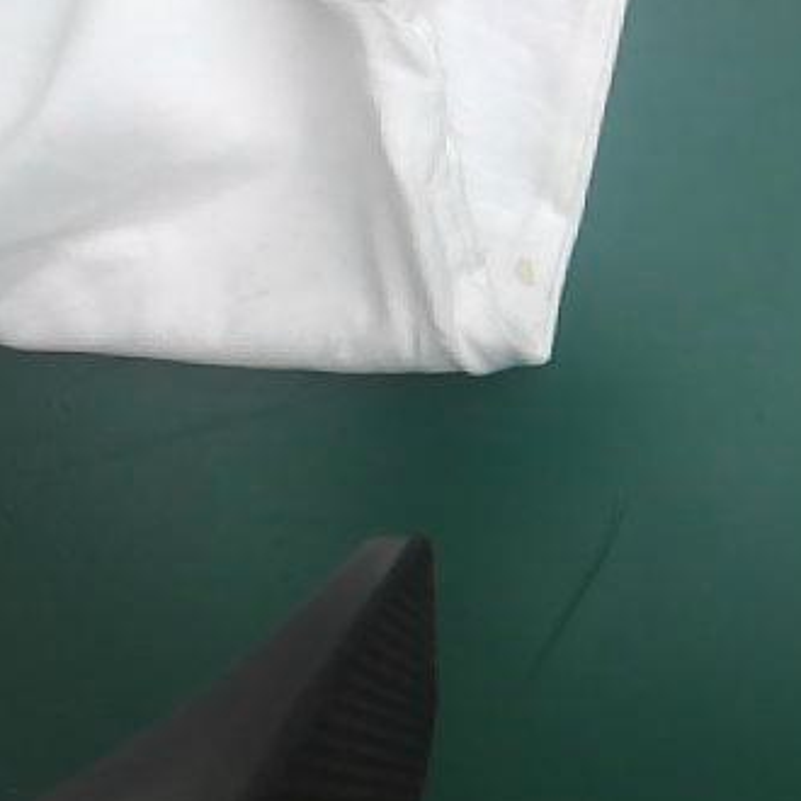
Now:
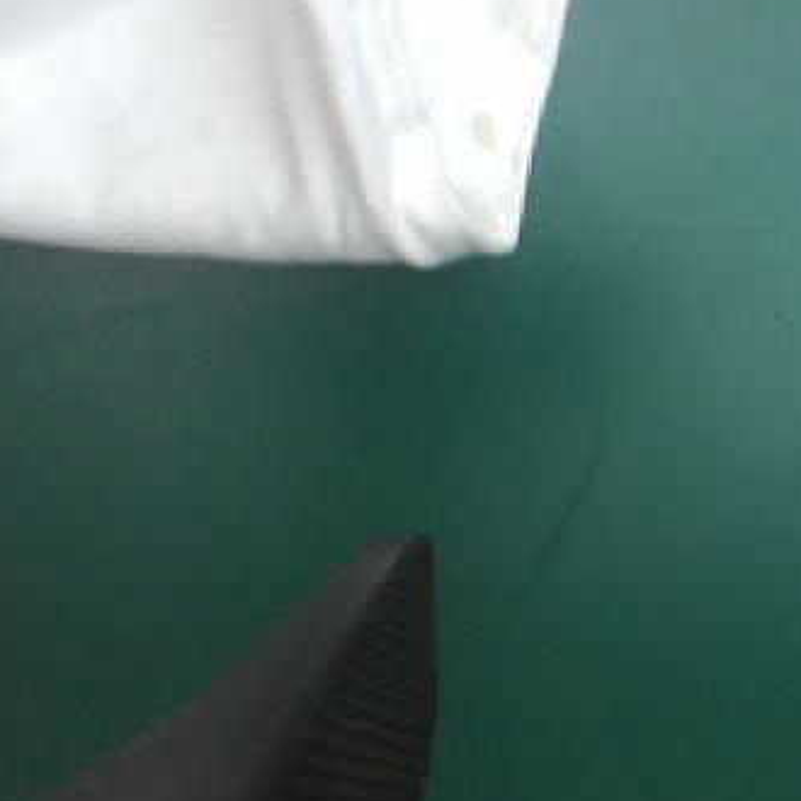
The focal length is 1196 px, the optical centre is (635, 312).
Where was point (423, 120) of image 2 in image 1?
[480, 265]
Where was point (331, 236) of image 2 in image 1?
[407, 351]
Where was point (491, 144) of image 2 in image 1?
[531, 282]
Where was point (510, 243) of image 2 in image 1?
[546, 358]
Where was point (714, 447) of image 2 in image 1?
[709, 529]
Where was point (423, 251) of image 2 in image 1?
[478, 362]
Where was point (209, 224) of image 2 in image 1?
[312, 347]
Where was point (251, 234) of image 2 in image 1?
[345, 350]
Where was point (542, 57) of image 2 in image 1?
[570, 217]
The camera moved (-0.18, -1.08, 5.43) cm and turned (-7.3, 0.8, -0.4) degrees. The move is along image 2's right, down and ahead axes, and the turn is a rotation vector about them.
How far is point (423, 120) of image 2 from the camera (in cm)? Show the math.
Same point in image 1: (480, 265)
Lens distortion: small
Corrected for the turn = (480, 265) rotated by (7.3, -0.8, 0.4) degrees = (462, 109)
Disparity in x = 462 - 423 = 39 px
Pixels from centre = 462 - 635 = -173 px
Depth = (focal length × move right - pixels from centre × move ahead) / disparity = (1196 × (-0.18) - (-173) × 5.43) / 39 = (-215.28 - (-939.39)) / 39 = 724.11 / 39 = 18.6 cm
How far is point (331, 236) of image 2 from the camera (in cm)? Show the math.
Same point in image 1: (407, 351)
Lens distortion: small
Corrected for the turn = (407, 351) rotated by (7.3, -0.8, 0.4) degrees = (389, 196)
Disparity in x = 389 - 331 = 58 px
Pixels from centre = 389 - 635 = -246 px
Depth = (focal length × move right - pixels from centre × move ahead) / disparity = (1196 × (-0.18) - (-246) × 5.43) / 58 = (-215.28 - (-1335.78)) / 58 = 1120.5 / 58 = 19.3 cm
